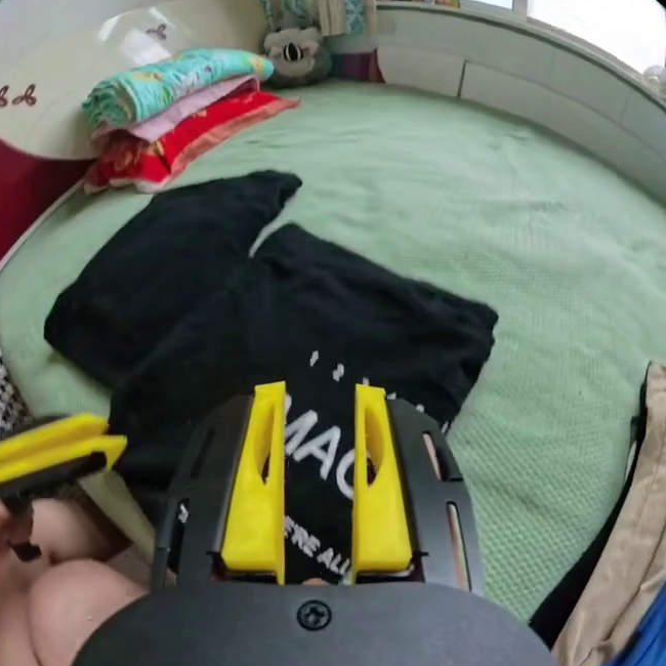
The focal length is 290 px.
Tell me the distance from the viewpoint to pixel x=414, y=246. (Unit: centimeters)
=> 38.1 cm
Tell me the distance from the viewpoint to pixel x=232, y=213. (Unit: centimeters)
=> 39.4 cm
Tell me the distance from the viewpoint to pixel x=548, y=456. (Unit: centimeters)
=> 21.5 cm
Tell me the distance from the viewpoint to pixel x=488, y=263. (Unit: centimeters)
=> 36.2 cm
